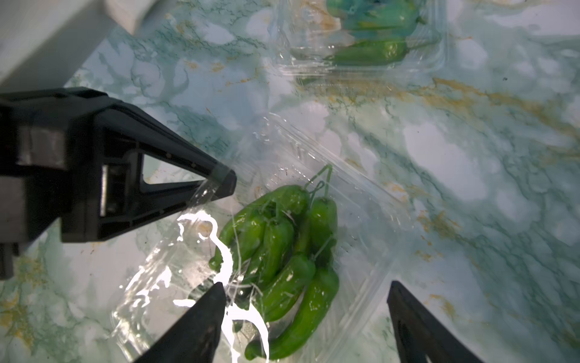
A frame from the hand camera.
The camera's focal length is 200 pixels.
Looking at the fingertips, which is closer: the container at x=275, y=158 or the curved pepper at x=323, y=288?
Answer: the curved pepper
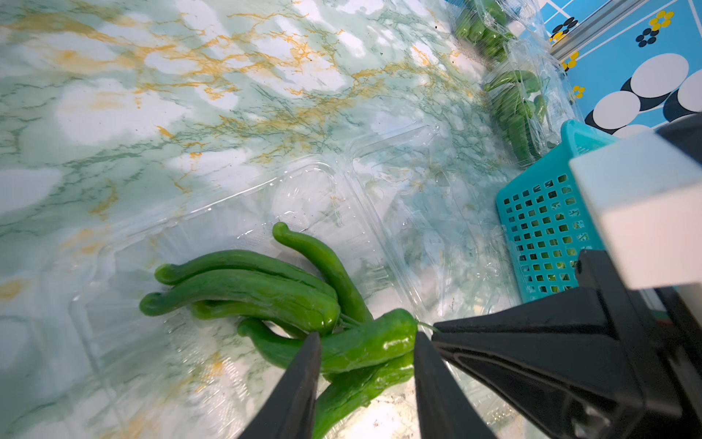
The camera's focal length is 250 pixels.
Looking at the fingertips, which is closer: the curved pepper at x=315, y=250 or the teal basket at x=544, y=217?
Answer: the curved pepper
